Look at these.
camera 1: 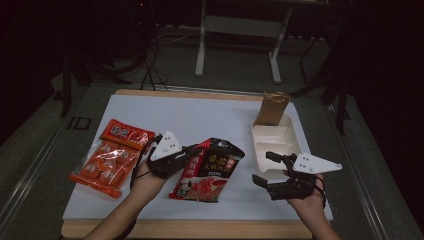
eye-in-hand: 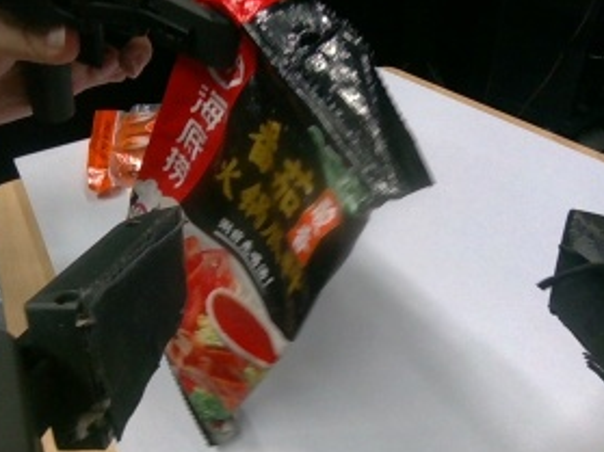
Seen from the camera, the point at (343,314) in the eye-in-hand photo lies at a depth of 33.8 centimeters.
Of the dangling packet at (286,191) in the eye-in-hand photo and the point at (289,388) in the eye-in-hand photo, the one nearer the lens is the dangling packet at (286,191) in the eye-in-hand photo.
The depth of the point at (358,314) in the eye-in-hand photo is 33.7 centimeters.
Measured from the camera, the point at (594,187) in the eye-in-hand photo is 43.7 centimeters away.
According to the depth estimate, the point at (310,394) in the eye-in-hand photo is 29.1 centimeters from the camera.
